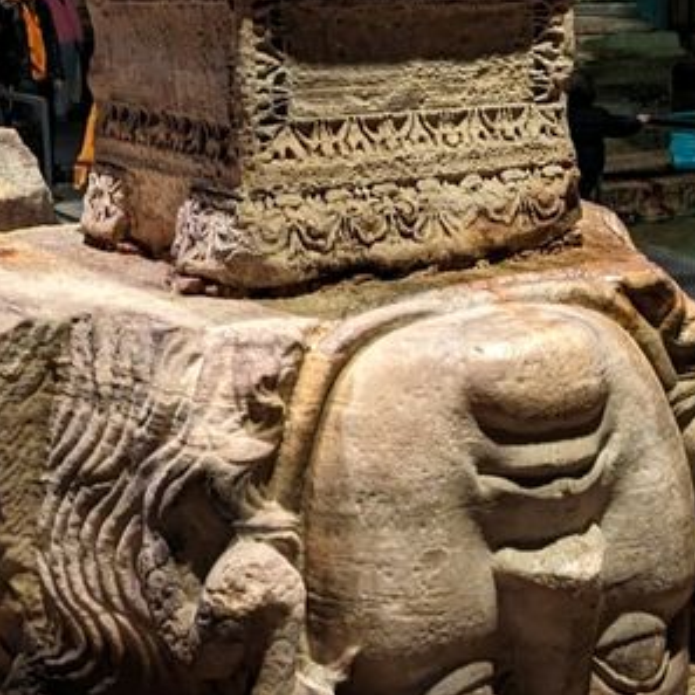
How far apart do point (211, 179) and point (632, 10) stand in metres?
7.63

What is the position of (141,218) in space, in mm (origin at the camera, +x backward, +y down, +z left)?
(-2935, -259, 412)

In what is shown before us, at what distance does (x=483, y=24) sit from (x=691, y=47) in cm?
1707

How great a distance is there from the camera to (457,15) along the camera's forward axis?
2.64 meters

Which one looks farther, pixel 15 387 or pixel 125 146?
pixel 125 146

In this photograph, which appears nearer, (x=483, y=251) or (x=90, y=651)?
(x=90, y=651)

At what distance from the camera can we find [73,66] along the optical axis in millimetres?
13579

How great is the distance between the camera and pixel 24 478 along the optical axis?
2365mm

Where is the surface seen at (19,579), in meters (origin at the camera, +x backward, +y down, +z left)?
(-2.37, 0.37, 0.52)

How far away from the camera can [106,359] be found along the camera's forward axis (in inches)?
91.9

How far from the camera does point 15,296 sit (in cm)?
247

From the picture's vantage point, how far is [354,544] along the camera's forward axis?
218 cm

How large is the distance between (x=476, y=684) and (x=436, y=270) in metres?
0.79

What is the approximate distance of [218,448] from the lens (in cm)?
213

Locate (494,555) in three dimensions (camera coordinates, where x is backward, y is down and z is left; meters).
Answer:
(-2.25, 0.32, -0.23)

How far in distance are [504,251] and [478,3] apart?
47 centimetres

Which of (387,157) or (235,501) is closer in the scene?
(235,501)

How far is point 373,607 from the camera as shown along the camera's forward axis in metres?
2.17

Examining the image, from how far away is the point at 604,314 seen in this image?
2.48 meters

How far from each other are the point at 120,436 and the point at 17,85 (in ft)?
27.0

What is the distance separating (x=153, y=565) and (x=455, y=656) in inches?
18.9
